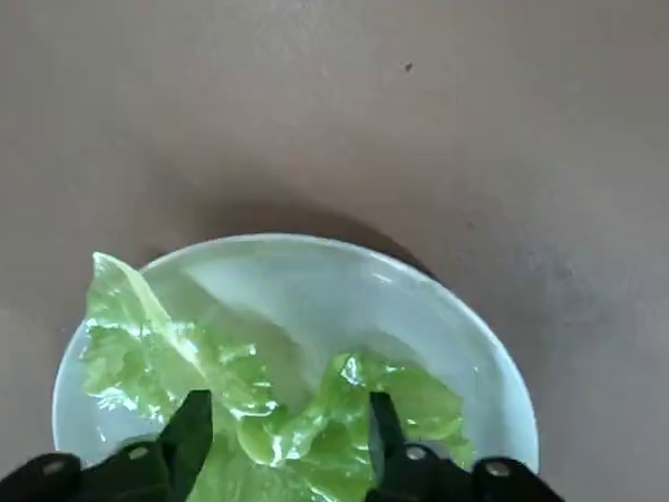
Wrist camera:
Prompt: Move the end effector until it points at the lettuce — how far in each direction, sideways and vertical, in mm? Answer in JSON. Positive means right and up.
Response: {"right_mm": -12, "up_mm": -35}

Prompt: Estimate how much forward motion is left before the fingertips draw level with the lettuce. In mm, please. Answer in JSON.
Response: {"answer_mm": 10}

